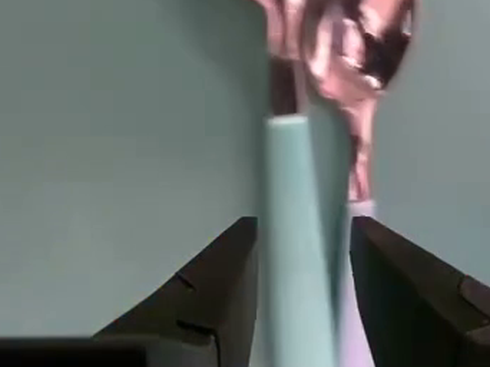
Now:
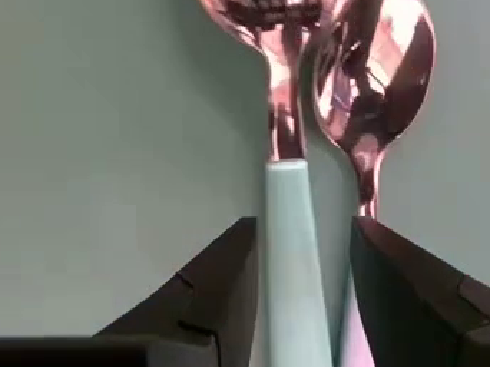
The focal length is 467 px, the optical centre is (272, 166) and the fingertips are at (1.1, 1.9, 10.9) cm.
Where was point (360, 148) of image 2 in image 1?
[352, 101]
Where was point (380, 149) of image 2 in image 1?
[371, 102]
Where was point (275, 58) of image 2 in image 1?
[274, 11]
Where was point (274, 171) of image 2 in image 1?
[273, 127]
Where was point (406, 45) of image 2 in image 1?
[396, 0]
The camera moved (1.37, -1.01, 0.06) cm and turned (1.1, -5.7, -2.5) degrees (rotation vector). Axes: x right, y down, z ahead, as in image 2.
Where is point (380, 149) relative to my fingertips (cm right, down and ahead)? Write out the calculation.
Match in image 1: (371, 102)
Lens distortion: small
Without the rotation = (371, 102) rotated by (-1.1, 5.7, 2.5) degrees = (423, 115)
Parallax in x = 423 - 380 = 43 px
Pixels from centre = 423 - 272 = 151 px
Depth = (focal length * move right - pixels from centre * move ahead) / parallax = (467 * 1.37 - 151 * 0.06) / 43 = (639.79 - 9.06) / 43 = 630.73 / 43 = 14.7 cm
Right of the camera = (x - centre x) * depth / focal length = (380 - 272) * 14.7 / 467 = 3.4 cm
Down from the camera = (y - centre y) * depth / focal length = (149 - 166) * 14.7 / 467 = -0.5 cm
Offset = (right, down, depth) - fingertips = (3.4, -0.5, 14.7) - (1.1, 1.9, 10.9) = (2.3, -2.4, 3.8) cm
Between the fingers? no
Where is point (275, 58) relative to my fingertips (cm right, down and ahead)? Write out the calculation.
Match in image 1: (274, 11)
Lens distortion: small
Without the rotation = (274, 11) rotated by (-1.1, 5.7, 2.5) degrees = (327, 21)
Parallax in x = 327 - 275 = 52 px
Pixels from centre = 327 - 272 = 55 px
Depth = (focal length * move right - pixels from centre * move ahead) / parallax = (467 * 1.37 - 55 * 0.06) / 52 = (639.79 - 3.3) / 52 = 636.49 / 52 = 12.2 cm
Right of the camera = (x - centre x) * depth / focal length = (275 - 272) * 12.2 / 467 = 0.1 cm
Down from the camera = (y - centre y) * depth / focal length = (58 - 166) * 12.2 / 467 = -2.8 cm
Offset = (right, down, depth) - fingertips = (0.1, -2.8, 12.2) - (1.1, 1.9, 10.9) = (-1.0, -4.7, 1.3) cm
Between the fingers? no
